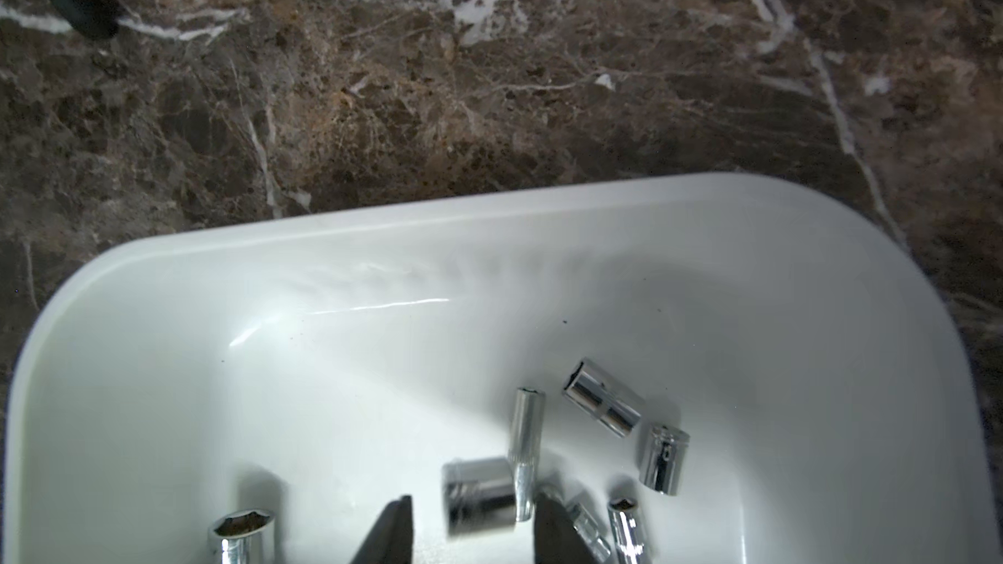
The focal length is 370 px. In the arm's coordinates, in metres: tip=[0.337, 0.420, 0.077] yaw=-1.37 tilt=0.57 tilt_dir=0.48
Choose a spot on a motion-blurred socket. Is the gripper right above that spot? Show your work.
Motion-blurred socket: pixel (477, 477)
Going straight down, the gripper lands at: (494, 448)
Offset right in the picture ≈ -0.007 m
Offset up in the picture ≈ -0.011 m
Picture right, in the arm's axes = (cos(yaw), sin(yaw)) = (cos(-1.37), sin(-1.37)) = (0.199, -0.980)
Picture up, in the arm's axes = (-sin(yaw), cos(yaw)) = (0.980, 0.199)
Move = offset right * picture right + offset up * picture up = -0.007 * (0.199, -0.980) + (-0.011) * (0.980, 0.199) = (-0.012, 0.005) m
New position = tip + move = (0.337, 0.420) + (-0.012, 0.005) = (0.325, 0.425) m
Distance to move = sqrt((-0.012)^2 + 0.005^2) = 0.013 m
Lined up (within 0.02 m)? 0.013 < 0.02, so yes
